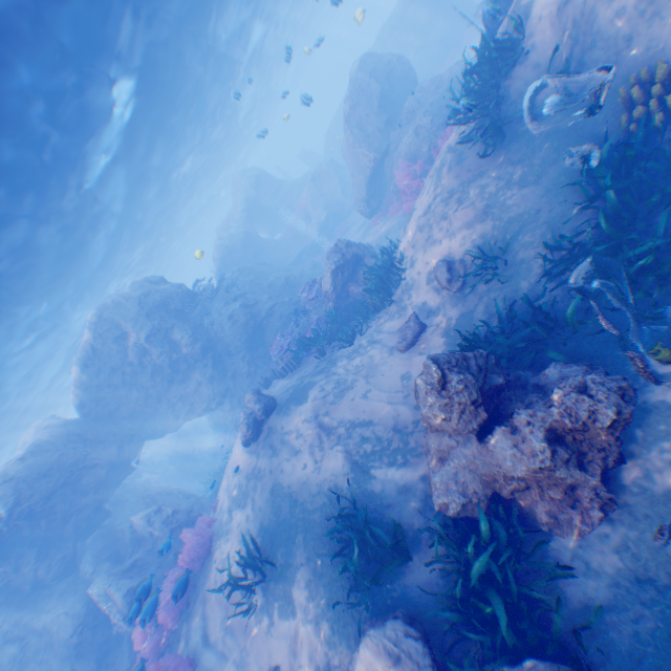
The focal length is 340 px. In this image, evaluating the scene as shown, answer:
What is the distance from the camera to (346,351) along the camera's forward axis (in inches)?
489

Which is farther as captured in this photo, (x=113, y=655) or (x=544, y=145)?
(x=113, y=655)

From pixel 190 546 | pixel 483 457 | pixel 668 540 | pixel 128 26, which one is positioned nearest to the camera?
pixel 668 540

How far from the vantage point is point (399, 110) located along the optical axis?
802 inches

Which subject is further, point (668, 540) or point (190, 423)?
point (190, 423)

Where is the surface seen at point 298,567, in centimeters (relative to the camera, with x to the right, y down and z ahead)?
(-85, 531, 767)

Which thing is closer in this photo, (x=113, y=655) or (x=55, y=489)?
(x=113, y=655)

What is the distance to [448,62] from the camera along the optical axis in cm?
2673

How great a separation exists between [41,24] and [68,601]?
1724 centimetres

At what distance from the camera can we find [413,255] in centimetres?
1121

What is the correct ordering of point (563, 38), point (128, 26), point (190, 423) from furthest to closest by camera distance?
point (190, 423) > point (128, 26) > point (563, 38)

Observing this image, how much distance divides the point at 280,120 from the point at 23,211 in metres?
61.2

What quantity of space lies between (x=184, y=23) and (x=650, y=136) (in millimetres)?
17819

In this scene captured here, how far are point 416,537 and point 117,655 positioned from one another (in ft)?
38.3

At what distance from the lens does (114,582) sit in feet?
35.4

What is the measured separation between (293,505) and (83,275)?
19531 millimetres

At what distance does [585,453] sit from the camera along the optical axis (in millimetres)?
4562

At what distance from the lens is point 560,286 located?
6.99m

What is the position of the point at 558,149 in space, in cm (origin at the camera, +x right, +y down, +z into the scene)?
(524, -437, 789)

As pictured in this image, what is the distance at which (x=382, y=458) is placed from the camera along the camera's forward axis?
26.0ft

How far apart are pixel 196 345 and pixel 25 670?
11789 mm

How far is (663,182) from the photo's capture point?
6.07 meters

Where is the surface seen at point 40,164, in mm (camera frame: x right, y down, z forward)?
(-9979, -5796, 11344)
